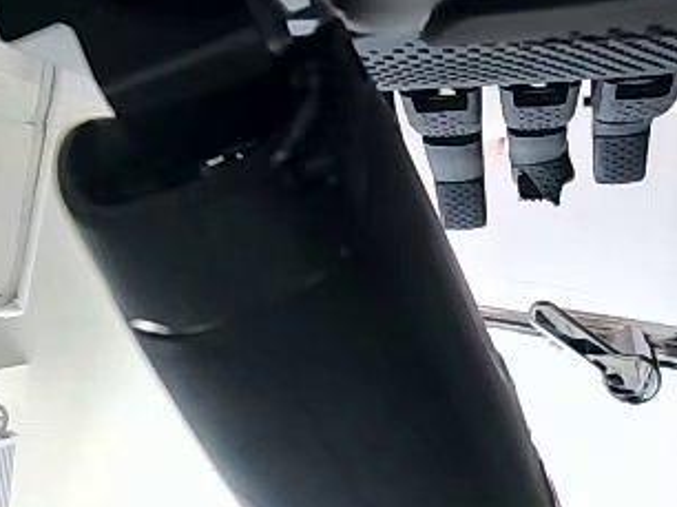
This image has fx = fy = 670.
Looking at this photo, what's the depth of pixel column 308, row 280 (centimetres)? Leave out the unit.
6.2
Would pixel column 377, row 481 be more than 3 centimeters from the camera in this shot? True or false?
True.
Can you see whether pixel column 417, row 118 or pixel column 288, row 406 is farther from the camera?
pixel column 417, row 118
